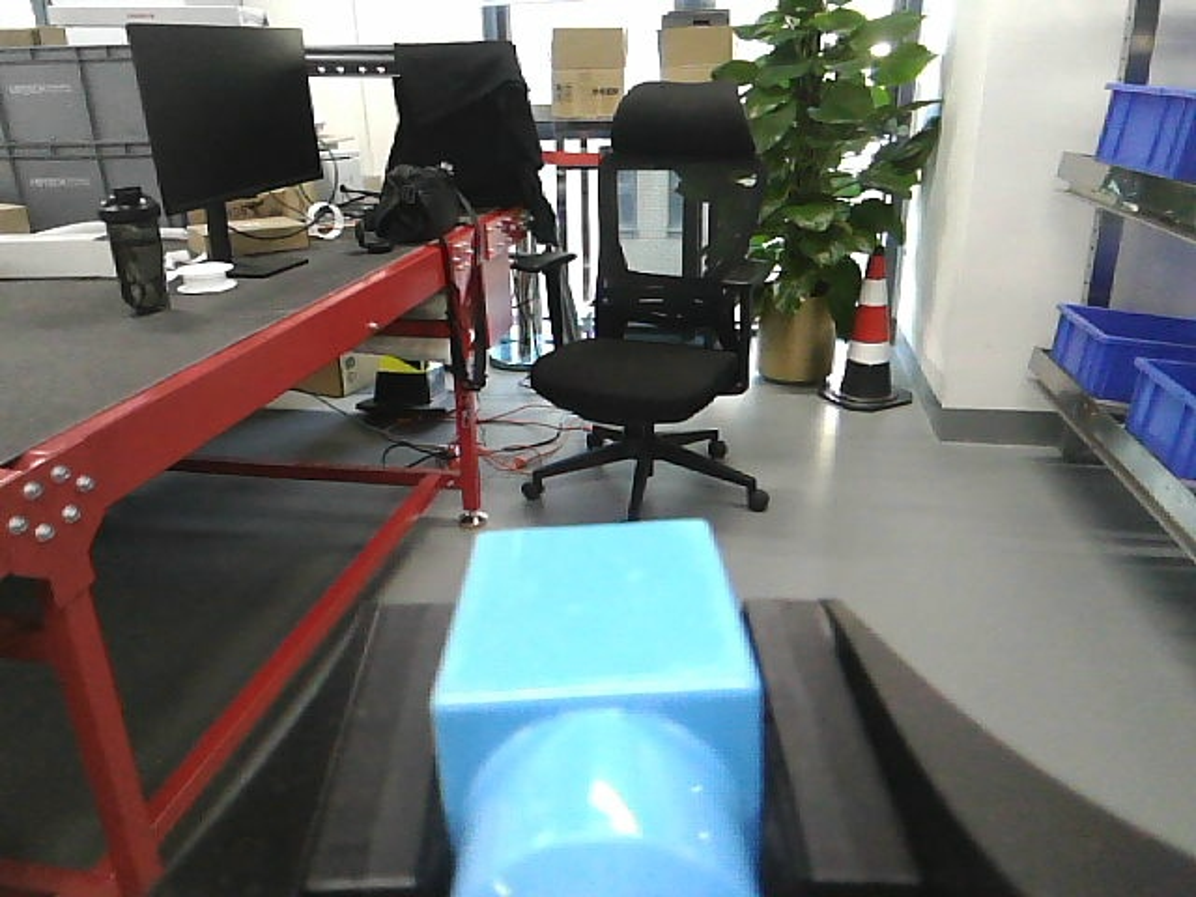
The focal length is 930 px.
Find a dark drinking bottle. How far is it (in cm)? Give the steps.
Location: (133, 251)
Edge pixels: (127, 187), (140, 315)
Size in the image = √((140 − 127)² + (315 − 187)²) = 129 px
Real size ≈ 20.7 cm
Depth = focal length × real size ÷ size in the image = 930 × 20.7 ÷ 129 = 149.2 cm
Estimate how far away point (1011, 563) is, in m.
2.109
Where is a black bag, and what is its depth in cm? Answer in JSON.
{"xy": [419, 204], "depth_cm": 203.0}
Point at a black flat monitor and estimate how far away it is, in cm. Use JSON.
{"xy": [223, 118], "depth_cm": 171.0}
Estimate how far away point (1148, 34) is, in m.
2.228
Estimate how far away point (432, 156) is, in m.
2.418
